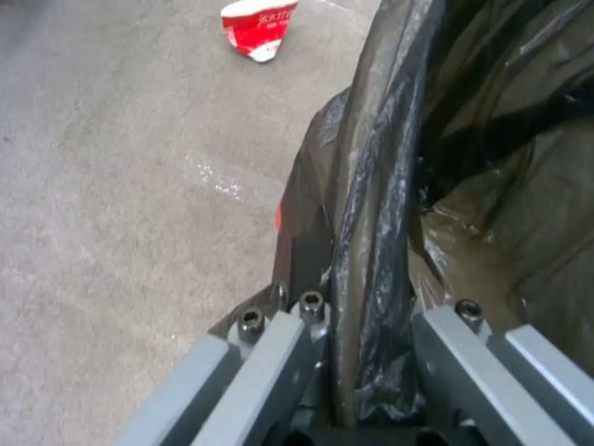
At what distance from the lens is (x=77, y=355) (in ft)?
1.19

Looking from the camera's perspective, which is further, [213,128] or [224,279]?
[213,128]

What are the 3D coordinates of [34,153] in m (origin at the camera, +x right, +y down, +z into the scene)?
(-0.376, -0.079, 0.432)

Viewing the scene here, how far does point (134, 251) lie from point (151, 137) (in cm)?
14.8

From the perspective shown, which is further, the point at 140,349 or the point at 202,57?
the point at 202,57

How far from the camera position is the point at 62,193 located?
16.61 inches

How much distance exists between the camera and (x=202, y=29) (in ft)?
1.90

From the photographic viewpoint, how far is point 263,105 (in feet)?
1.82

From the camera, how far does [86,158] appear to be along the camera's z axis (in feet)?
1.47

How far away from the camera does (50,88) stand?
47.1cm

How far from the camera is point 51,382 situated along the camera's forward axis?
1.145 feet

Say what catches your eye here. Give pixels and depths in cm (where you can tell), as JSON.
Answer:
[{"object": "small red-and-white paper cup", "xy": [259, 28], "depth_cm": 55.5}, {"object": "trash can", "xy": [384, 186]}, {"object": "floor", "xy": [124, 186], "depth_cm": 44.7}]

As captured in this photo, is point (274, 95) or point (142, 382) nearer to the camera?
point (142, 382)

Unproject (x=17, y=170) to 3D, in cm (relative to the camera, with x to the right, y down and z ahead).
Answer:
(-38.7, -5.8, 41.8)

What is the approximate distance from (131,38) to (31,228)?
0.29 metres

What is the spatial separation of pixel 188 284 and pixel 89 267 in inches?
5.00

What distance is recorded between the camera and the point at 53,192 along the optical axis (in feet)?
1.38

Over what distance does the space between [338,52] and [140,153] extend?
1.371 feet
